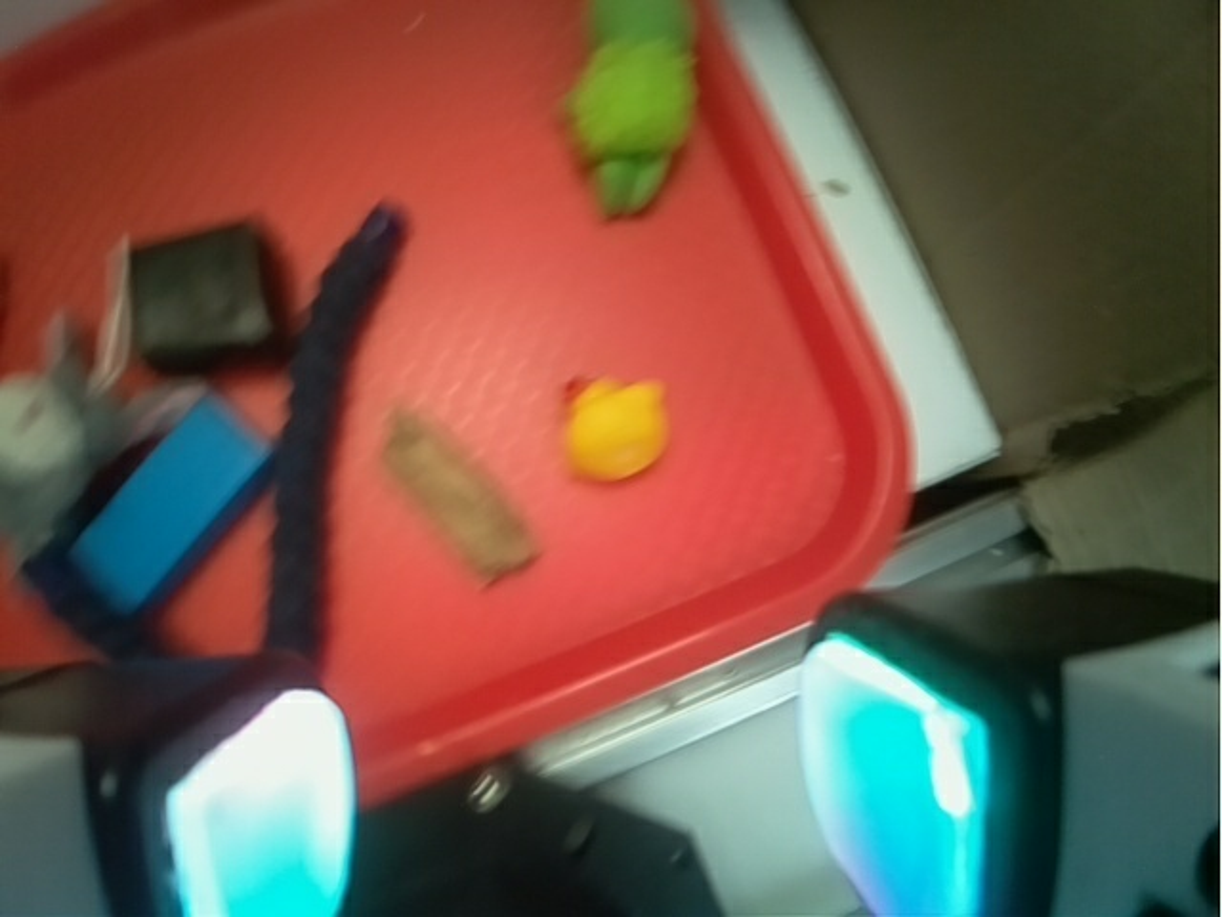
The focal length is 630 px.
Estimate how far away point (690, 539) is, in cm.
21.5
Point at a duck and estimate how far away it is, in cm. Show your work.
Pixel: (615, 430)
Endpoints: (564, 430), (669, 430)
Size in pixels = 669 - 564 = 105 px
True size: about 3.6 cm
Distance = focal length * true size / size in pixels = 630 * 3.6 / 105 = 21.6 cm
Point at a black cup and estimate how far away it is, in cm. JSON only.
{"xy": [201, 291], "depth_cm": 19.5}
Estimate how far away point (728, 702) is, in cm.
21.3
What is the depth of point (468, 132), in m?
0.227
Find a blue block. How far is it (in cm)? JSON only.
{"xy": [168, 501], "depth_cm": 19.5}
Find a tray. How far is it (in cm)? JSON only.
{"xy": [841, 344], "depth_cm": 22.0}
